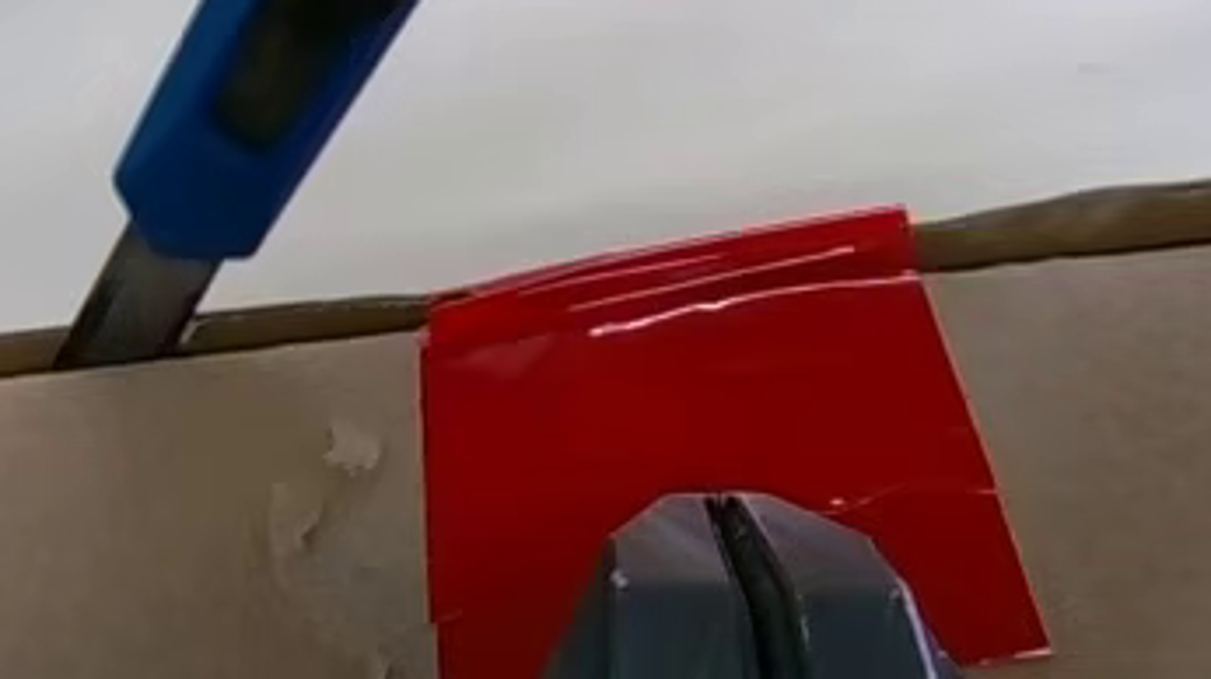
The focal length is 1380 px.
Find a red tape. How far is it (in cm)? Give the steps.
Pixel: (701, 439)
Opposite edges: (424, 515), (974, 429)
Size in the image = √((974 - 424)² + (515 - 429)²) = 557 px
True size ≈ 4.6 cm
Distance = focal length × true size / size in the image = 1380 × 4.6 / 557 = 11.4 cm
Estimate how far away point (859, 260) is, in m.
0.126
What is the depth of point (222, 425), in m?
0.122
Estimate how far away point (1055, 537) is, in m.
0.109
